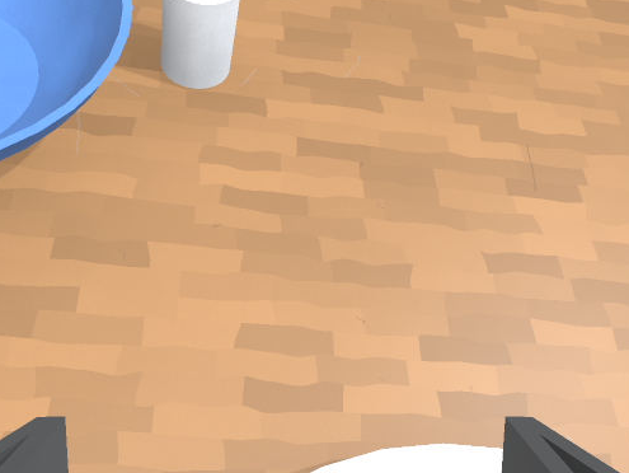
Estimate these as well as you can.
What depth does the camera see the spot at pixel x=540, y=83 at? Answer in millimetres. Roughly is fine.
The camera is 302 millimetres from the spot at pixel x=540, y=83.
distance from camera to the spot at pixel x=428, y=455? Answer in millimetres. Roughly is fine.
186 millimetres.
is the cylinder at x=198, y=19 behind the spot at pixel x=496, y=472 depth-wise
yes
Depth order question: does the spot at pixel x=92, y=343 come after the spot at pixel x=393, y=195 going away from the camera?
no
What's the depth to the spot at pixel x=67, y=186? Answer in millimetres. Roughly is fine.
It's about 226 millimetres away.
